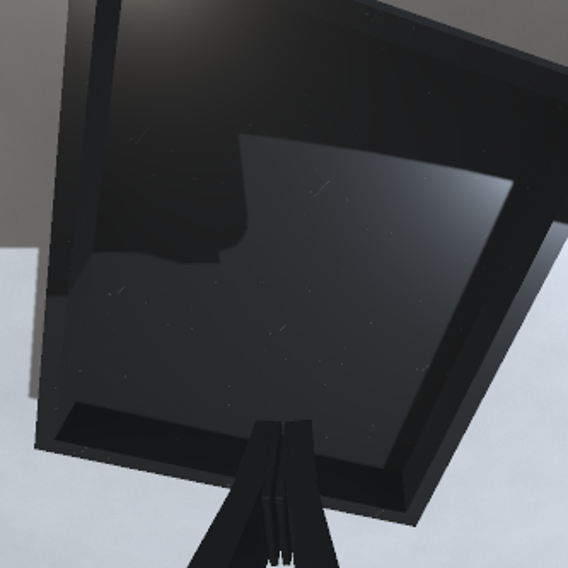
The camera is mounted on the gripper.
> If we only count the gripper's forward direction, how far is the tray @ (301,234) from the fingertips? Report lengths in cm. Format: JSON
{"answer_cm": 8.5}
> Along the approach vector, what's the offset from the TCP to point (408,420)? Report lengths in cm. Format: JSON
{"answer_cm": 8.3}
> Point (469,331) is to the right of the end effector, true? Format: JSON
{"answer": true}
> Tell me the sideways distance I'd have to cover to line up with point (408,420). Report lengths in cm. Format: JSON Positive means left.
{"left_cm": -3.7}
